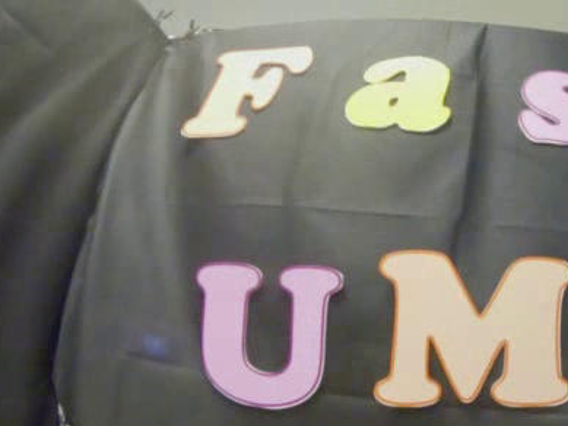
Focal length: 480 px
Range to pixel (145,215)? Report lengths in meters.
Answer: ~1.22 meters.
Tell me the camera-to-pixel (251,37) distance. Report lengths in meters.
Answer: ~1.50 meters.
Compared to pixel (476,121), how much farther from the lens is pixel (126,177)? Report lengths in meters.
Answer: ~0.28 meters.
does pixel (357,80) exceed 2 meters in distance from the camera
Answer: No.
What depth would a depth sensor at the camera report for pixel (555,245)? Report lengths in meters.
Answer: ~0.83 meters.
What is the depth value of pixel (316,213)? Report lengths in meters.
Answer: ~1.06 meters.
